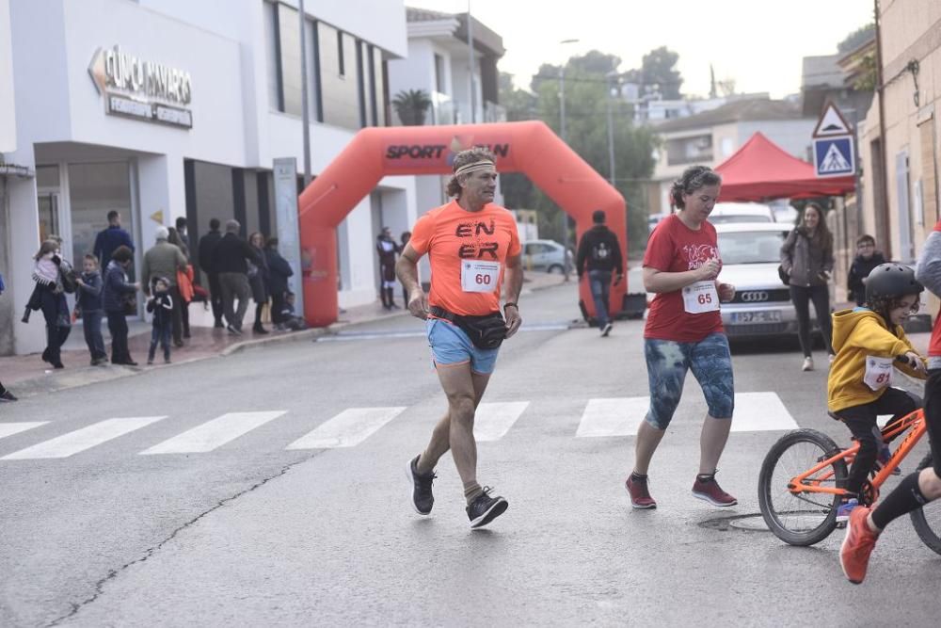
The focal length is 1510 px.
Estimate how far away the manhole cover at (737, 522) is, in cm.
747.7
